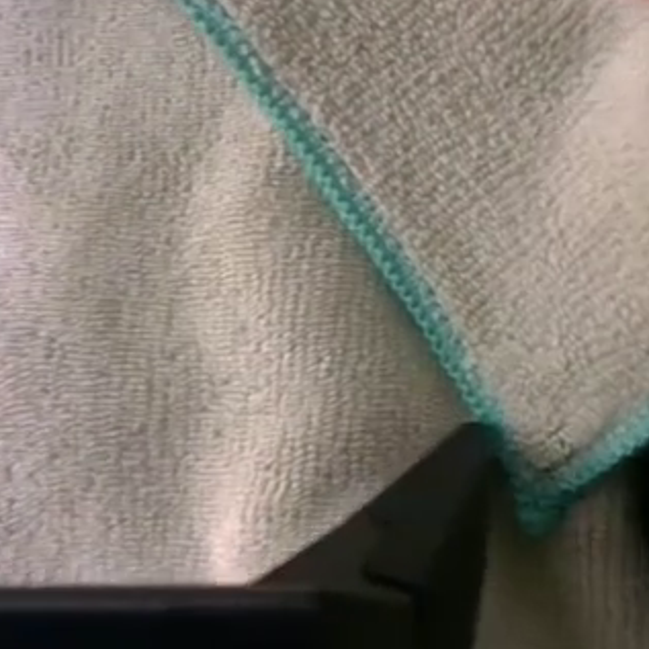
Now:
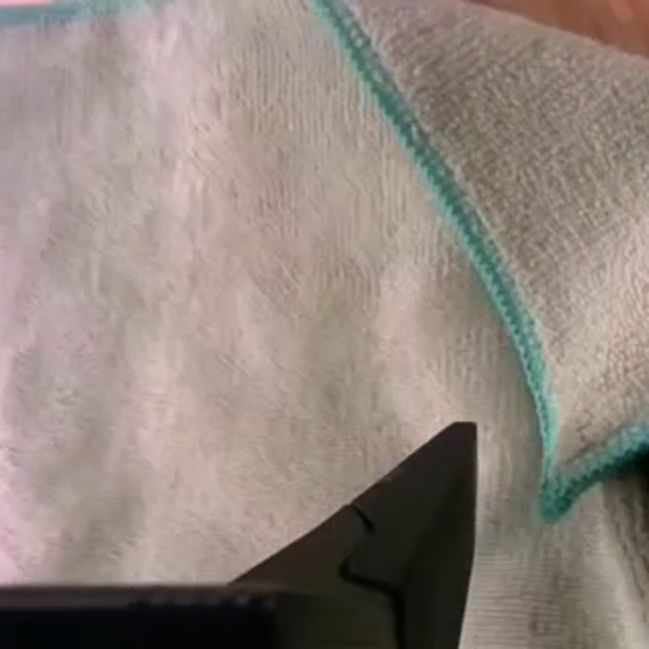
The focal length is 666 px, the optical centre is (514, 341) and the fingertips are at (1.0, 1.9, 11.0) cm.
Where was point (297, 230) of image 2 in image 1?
[79, 94]
